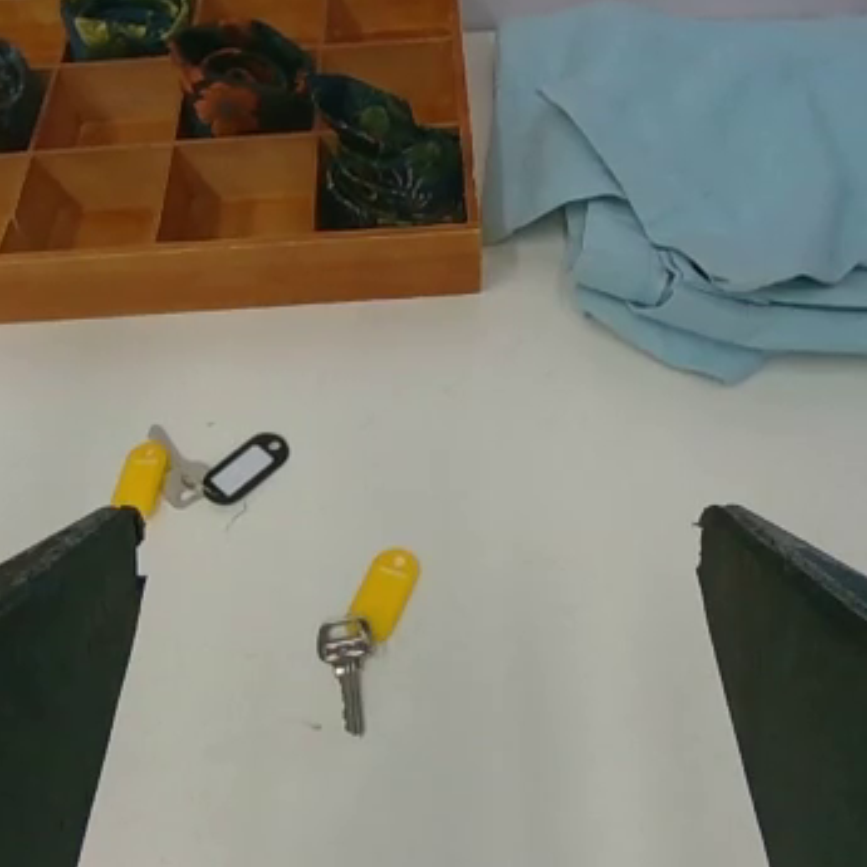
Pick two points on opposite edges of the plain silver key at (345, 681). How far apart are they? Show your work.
Physical size ≈ 4.7 cm
Endpoints: (345, 619), (345, 727)
Size in the image = 727 - 619 = 108 px
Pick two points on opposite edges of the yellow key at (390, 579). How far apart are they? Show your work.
Physical size ≈ 3.7 cm
Endpoints: (369, 623), (405, 551)
Size in the image = √((405 - 369)² + (623 - 551)²) = 80 px
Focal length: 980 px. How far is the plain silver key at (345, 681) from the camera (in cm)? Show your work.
Depth = focal length × physical size / size in the image = 980 × 4.7 / 108 = 42.6 cm
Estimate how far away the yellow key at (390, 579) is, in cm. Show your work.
Depth = focal length × physical size / size in the image = 980 × 3.7 / 80 = 45.3 cm
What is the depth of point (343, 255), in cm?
51.7
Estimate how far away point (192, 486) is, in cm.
48.0
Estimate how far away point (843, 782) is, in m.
0.099
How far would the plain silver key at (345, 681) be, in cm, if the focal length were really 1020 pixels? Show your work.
Depth = focal length × physical size / size in the image = 1020 × 4.7 / 108 = 44.4 cm
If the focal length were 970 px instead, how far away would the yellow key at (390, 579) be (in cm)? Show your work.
Depth = focal length × physical size / size in the image = 970 × 3.7 / 80 = 44.9 cm
